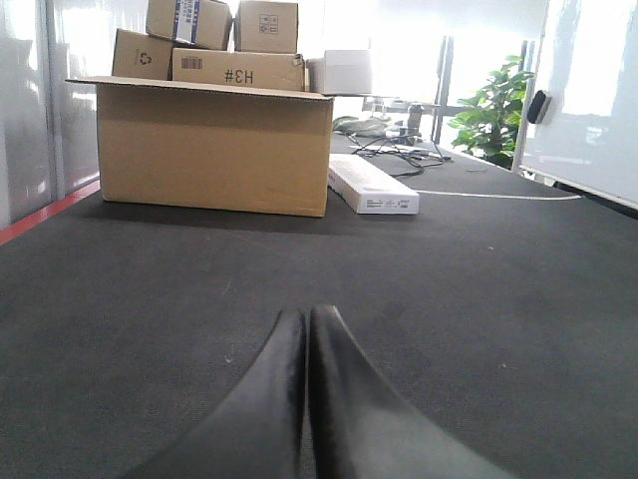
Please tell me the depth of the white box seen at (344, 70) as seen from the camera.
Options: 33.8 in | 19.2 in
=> 33.8 in
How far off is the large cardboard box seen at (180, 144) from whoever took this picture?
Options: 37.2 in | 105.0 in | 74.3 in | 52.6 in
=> 37.2 in
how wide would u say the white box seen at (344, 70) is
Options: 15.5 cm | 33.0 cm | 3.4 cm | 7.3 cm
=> 7.3 cm
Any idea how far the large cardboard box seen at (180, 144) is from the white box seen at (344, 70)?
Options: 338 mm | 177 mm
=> 338 mm
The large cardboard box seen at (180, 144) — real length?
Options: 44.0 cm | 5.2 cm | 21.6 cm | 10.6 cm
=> 44.0 cm
